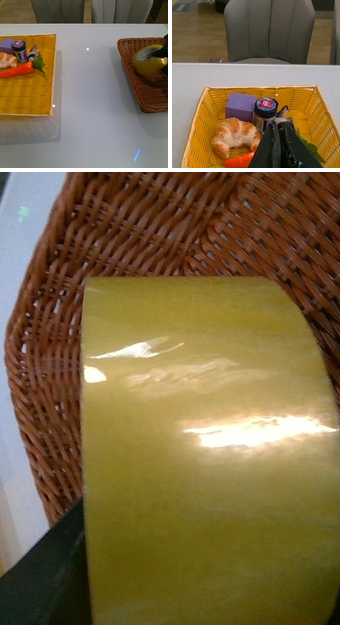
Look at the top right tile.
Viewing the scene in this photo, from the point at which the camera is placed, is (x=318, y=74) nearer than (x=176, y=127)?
No

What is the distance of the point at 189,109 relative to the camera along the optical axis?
647 millimetres

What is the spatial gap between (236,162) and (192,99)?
27.1 centimetres

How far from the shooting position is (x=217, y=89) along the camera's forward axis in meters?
0.61

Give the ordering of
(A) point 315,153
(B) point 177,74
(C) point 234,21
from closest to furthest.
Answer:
(A) point 315,153
(B) point 177,74
(C) point 234,21

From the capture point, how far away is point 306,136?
556 mm

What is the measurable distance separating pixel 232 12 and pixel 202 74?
0.49m

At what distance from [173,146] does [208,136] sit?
3.13 inches

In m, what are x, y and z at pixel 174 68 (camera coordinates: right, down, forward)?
(-0.268, -0.051, 0.828)

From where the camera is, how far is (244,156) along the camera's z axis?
0.48 m

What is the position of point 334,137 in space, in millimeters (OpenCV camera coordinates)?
(152, 103, 488)

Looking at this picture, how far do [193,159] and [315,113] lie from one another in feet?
0.94

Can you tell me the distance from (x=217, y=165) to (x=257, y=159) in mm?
437

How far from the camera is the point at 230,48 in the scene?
4.264ft

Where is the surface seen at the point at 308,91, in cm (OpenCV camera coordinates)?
(12.6, 1.7, 61.4)

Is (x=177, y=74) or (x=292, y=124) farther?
(x=177, y=74)

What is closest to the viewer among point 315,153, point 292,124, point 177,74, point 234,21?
point 315,153

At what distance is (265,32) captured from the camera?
4.190ft

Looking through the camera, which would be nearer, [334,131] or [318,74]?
[334,131]

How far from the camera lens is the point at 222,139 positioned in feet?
1.61

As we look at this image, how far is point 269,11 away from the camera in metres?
1.22

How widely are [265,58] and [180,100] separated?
757 millimetres

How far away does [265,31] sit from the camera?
1276mm
